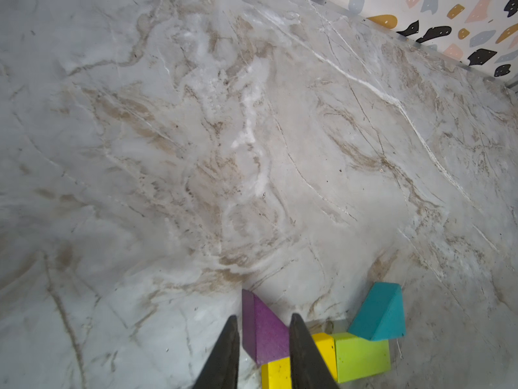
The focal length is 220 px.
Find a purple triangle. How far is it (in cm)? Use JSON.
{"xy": [264, 330], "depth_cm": 14.6}
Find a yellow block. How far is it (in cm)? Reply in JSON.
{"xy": [275, 370], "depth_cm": 15.8}
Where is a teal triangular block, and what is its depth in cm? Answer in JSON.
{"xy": [378, 323], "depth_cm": 18.7}
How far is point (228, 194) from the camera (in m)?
0.187
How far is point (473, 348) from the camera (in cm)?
26.6
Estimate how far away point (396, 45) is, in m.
0.338
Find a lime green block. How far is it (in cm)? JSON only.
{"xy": [363, 357], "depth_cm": 18.8}
